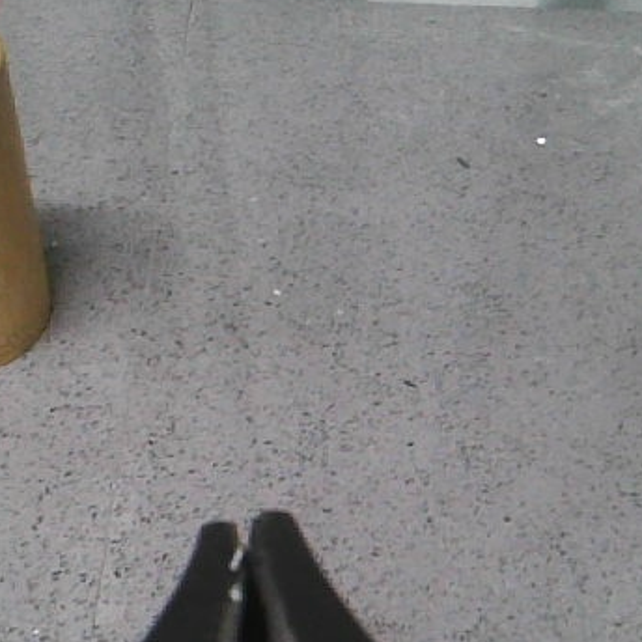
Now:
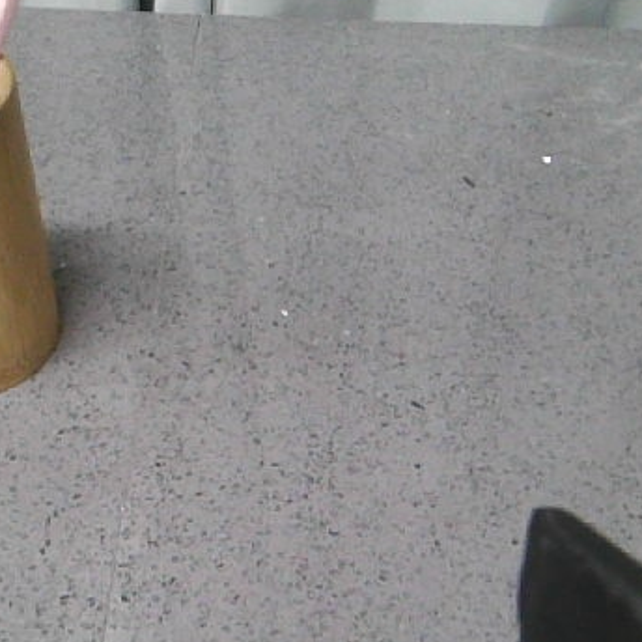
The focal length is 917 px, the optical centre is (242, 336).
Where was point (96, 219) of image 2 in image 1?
[87, 198]
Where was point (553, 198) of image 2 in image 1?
[546, 179]
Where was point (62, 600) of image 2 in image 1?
[54, 575]
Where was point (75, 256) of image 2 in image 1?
[66, 235]
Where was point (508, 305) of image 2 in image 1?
[501, 284]
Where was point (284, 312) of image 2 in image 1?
[277, 292]
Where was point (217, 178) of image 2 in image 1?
[210, 157]
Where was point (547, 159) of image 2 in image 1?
[541, 140]
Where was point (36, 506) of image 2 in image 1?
[28, 483]
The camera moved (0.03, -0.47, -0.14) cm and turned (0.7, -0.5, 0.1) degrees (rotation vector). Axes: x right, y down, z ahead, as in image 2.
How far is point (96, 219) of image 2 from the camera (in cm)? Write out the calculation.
In image 1: (87, 198)
Lens distortion: small
With the camera's turn undone = (87, 198) rotated by (-0.7, 0.5, -0.1) degrees = (95, 210)
Disparity in y = 210 - 219 = -9 px, too small to triangulate
Depth by eye ≈ 49.2 cm
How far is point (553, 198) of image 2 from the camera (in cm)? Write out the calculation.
In image 1: (546, 179)
Lens distortion: small
With the camera's turn undone = (546, 179) rotated by (-0.7, 0.5, -0.1) degrees = (554, 190)
Disparity in y = 190 - 198 = -8 px, too small to triangulate
Depth by eye ≈ 51.4 cm
